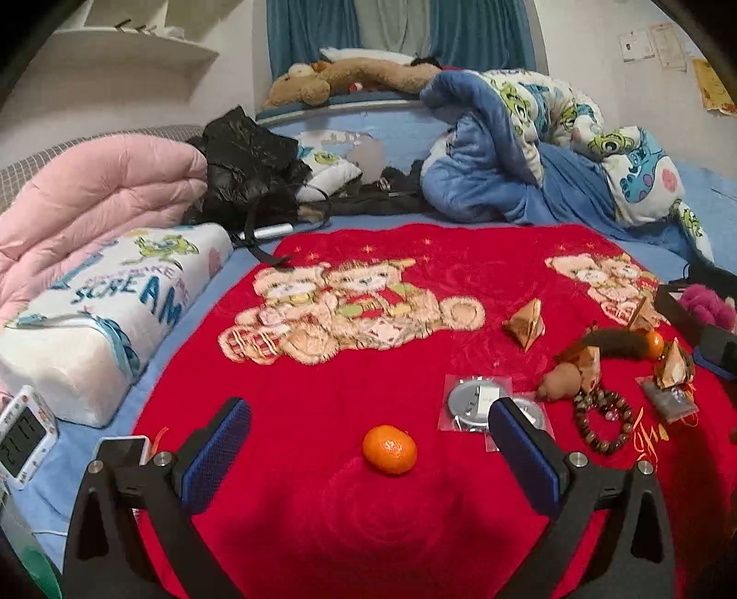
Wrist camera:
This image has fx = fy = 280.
Would you say the tangerine seen at (389, 449) is behind the blue duvet seen at (529, 152), depth-wise, from the camera's view?
Answer:
No
Is the point at (412, 326) further back in the scene than the red bear-print blanket seen at (368, 515)?
Answer:
Yes
What is the distance between the red bear-print blanket seen at (368, 515) and the point at (309, 479), measured point to point?
Answer:
0.051 metres
